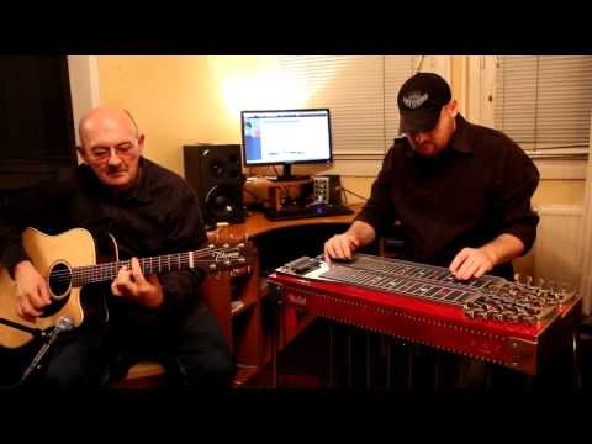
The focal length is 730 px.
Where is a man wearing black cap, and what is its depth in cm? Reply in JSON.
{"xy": [448, 196], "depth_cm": 250.4}
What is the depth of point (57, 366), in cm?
228.7
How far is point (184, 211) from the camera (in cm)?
250.7
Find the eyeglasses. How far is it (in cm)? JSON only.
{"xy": [109, 149], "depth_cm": 239.0}
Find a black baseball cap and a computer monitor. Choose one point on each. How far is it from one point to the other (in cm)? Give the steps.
Black baseball cap: at (422, 101), depth ≈ 237.8 cm
Computer monitor: at (286, 138), depth ≈ 356.1 cm
Difference in the image plane ≈ 45.5 cm
Depth difference = 356.1 − 237.8 = 118.3 cm
Distance = √(difference in the image plane² + depth difference²) = √(45.5² + 118.3²) = 126.7 cm
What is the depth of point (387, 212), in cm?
270.7
